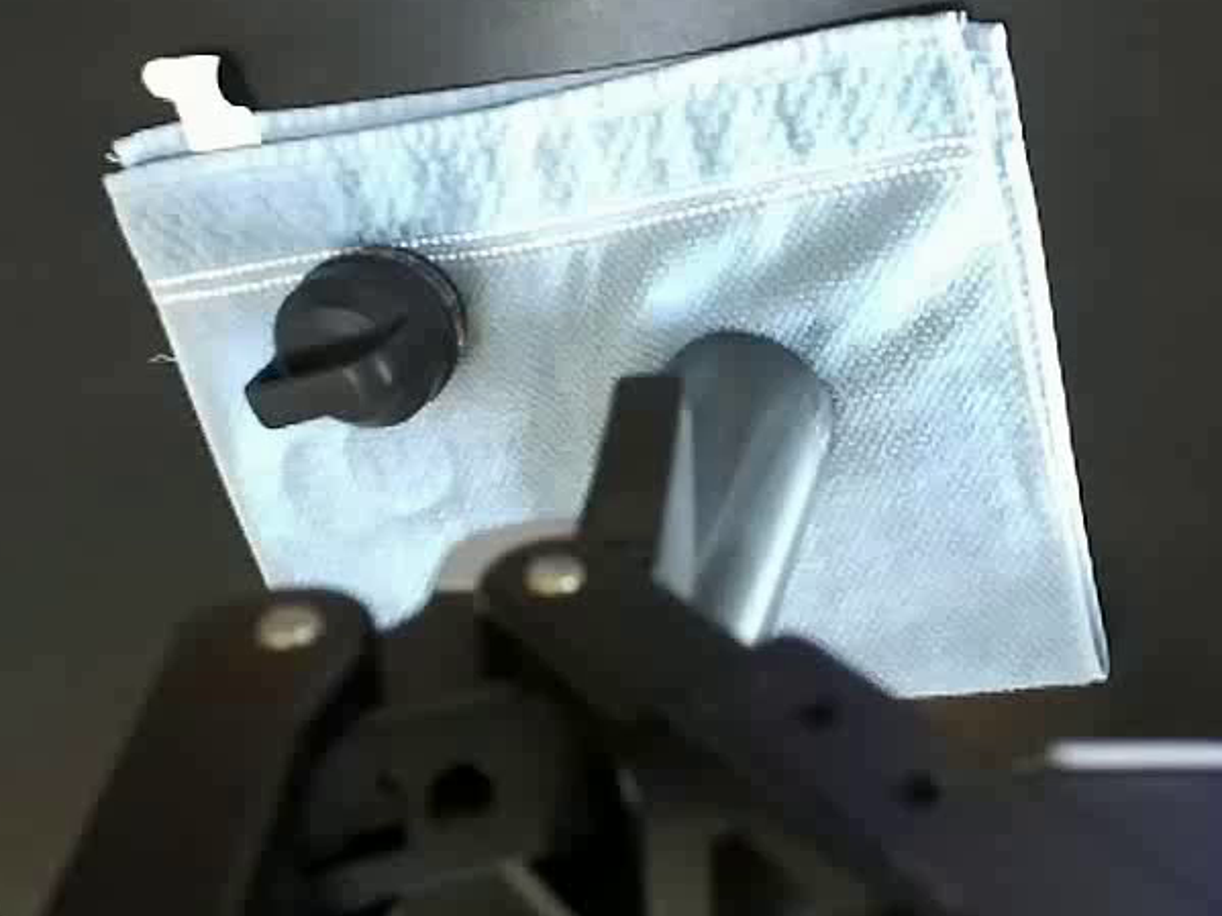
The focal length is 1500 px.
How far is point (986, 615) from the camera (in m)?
0.67
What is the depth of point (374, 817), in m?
0.11
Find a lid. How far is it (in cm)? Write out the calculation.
Position in the image: (364, 339)
Opposite edges: (272, 338), (462, 338)
Span in the image = 462 - 272 = 190 px
Actual span ≈ 7.3 cm
Distance = focal length × actual span / span in the image = 1500 × 7.3 / 190 = 57.6 cm
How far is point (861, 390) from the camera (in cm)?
62.7
